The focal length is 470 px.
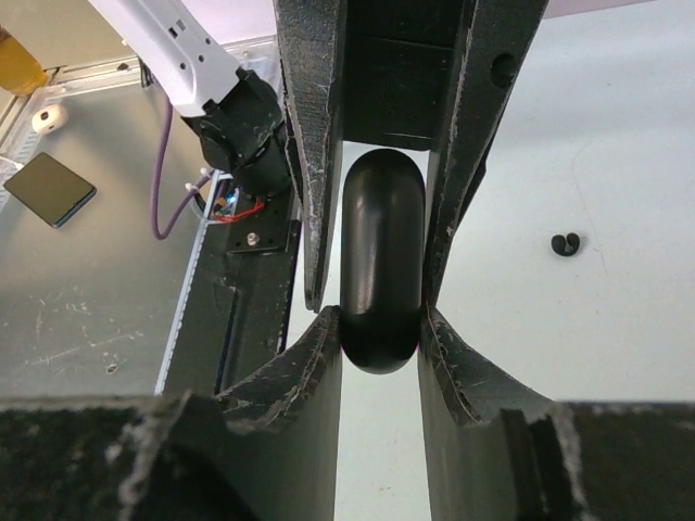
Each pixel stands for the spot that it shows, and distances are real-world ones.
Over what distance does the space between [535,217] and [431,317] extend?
1.251 ft

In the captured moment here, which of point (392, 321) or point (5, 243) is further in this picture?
point (5, 243)

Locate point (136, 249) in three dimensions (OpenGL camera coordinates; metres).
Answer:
(-0.257, 0.014, -0.592)

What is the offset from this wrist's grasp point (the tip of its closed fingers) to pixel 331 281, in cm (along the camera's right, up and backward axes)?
(-2.7, -0.5, -34.6)

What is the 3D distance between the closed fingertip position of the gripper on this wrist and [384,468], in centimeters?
28.5

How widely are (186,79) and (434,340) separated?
0.400m

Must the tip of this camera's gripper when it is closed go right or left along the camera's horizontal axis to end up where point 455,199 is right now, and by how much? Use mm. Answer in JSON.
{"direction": "right", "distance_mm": 22}

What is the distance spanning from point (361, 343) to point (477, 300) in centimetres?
33.2

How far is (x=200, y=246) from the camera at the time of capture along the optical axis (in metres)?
0.565

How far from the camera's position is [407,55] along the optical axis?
0.158 metres

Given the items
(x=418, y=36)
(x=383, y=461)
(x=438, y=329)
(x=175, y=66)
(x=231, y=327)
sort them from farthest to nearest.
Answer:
(x=231, y=327) > (x=175, y=66) > (x=383, y=461) > (x=418, y=36) > (x=438, y=329)

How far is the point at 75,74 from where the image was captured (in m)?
0.858

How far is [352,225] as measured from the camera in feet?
0.414

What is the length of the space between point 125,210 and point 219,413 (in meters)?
0.659

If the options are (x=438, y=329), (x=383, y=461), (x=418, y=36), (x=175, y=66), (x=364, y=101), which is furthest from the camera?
(x=175, y=66)

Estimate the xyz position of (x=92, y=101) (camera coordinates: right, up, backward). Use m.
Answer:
(-0.415, 0.261, -0.796)

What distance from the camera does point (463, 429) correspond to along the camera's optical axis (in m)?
0.061

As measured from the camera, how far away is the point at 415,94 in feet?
0.556

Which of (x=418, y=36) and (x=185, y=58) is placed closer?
(x=418, y=36)

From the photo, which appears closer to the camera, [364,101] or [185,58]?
[364,101]

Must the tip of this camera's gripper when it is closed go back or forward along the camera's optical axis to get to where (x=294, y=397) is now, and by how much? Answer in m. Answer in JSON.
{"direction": "back", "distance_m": 0.072}

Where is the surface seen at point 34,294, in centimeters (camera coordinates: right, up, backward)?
(-38.3, -4.2, -60.0)

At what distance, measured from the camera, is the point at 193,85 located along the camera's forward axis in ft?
1.413

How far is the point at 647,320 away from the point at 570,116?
25.5cm

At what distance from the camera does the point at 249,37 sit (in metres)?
0.773

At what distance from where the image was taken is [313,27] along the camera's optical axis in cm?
13.1
